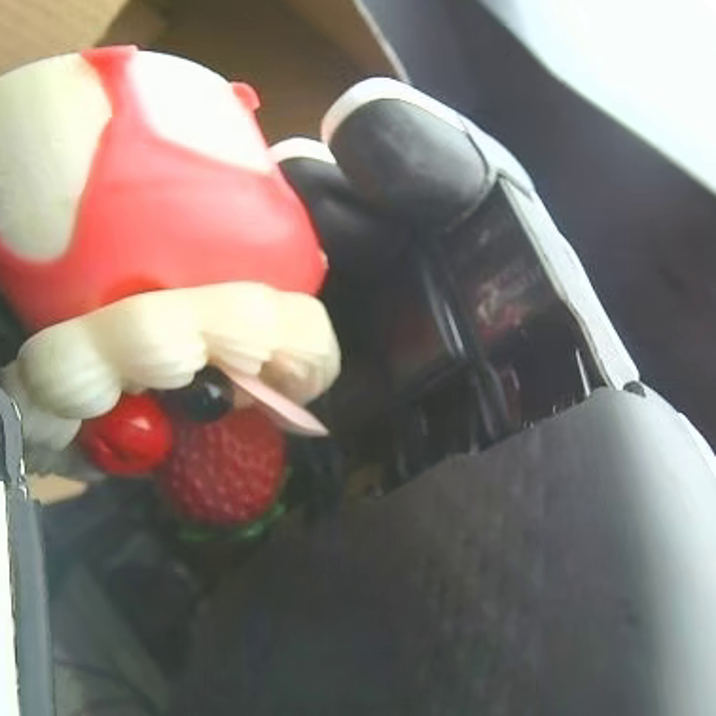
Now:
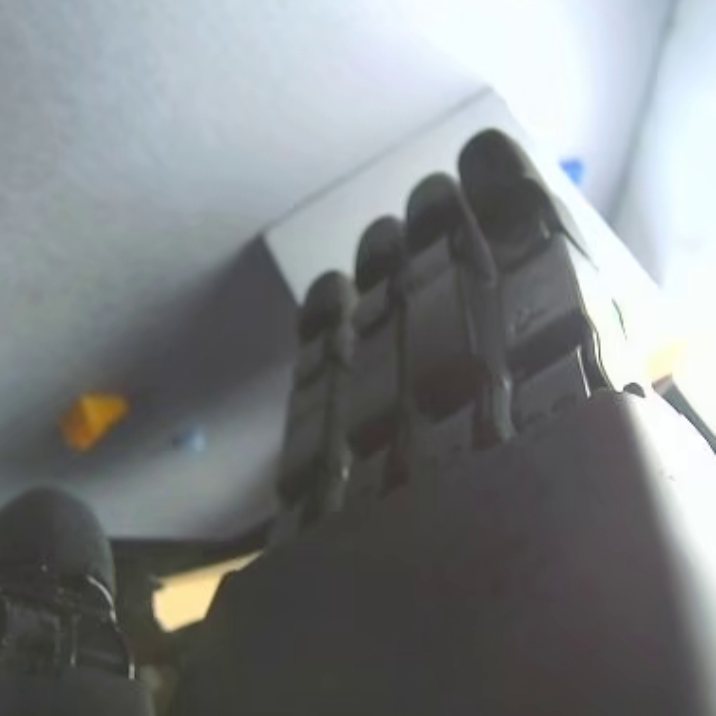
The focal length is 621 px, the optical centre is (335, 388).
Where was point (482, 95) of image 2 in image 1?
out of view
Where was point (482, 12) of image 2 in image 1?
out of view
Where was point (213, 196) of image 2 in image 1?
out of view
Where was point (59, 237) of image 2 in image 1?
out of view
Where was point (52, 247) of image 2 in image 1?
out of view
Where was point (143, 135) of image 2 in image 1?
out of view
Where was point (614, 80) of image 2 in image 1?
out of view
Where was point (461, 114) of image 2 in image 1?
out of view
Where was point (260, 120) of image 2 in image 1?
out of view
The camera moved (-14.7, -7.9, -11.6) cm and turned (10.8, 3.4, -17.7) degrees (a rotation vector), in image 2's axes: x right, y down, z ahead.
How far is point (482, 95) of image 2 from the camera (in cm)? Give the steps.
Same point in image 1: out of view, so can't triangulate
Depth: about 32.0 cm
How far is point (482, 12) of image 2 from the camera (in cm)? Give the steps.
Same point in image 1: out of view, so can't triangulate
Depth: about 27.7 cm
